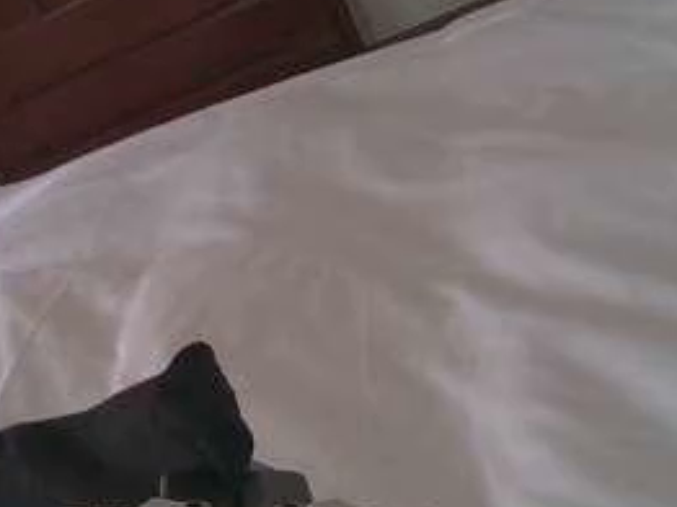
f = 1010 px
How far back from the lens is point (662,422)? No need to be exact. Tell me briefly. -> Point (662,422) is at a depth of 20 inches.
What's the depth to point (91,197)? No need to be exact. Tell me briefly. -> Point (91,197) has a depth from the camera of 45 inches.
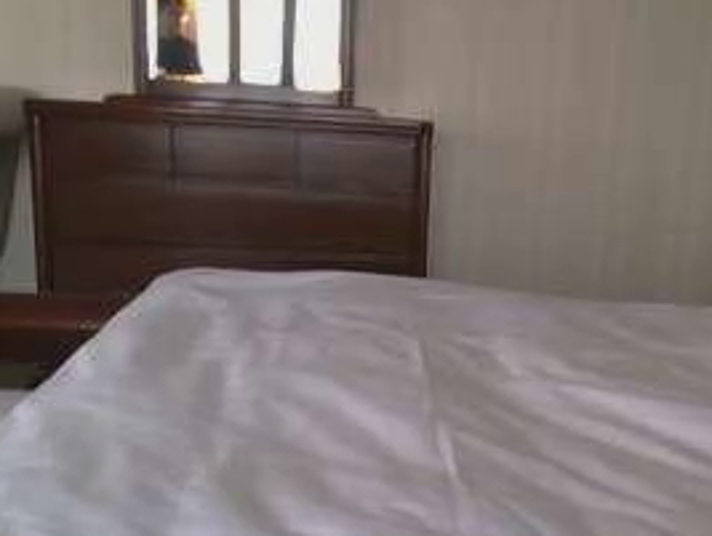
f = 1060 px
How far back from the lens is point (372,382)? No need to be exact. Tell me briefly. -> Point (372,382) is at a depth of 44 inches.
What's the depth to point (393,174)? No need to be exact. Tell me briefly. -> Point (393,174) has a depth from the camera of 129 inches.
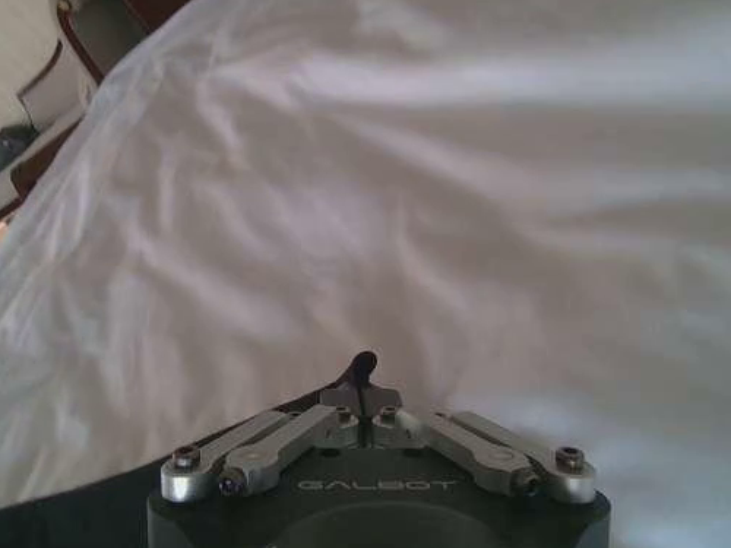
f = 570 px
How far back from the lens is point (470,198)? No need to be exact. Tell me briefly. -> Point (470,198) is at a depth of 12 inches.
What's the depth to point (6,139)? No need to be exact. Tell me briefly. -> Point (6,139) has a depth from the camera of 132 inches.
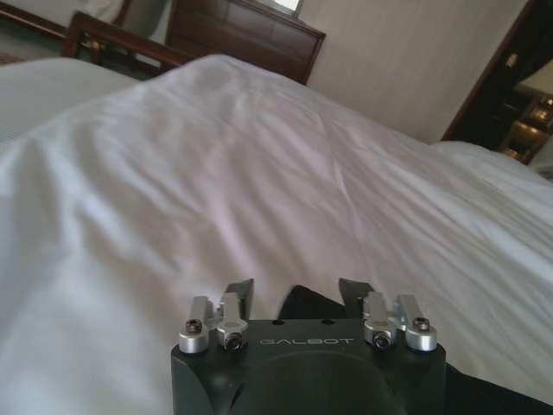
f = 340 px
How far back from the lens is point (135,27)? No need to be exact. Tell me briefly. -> Point (135,27) is at a depth of 98 inches.
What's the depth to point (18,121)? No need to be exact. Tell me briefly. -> Point (18,121) has a depth from the camera of 28 inches.
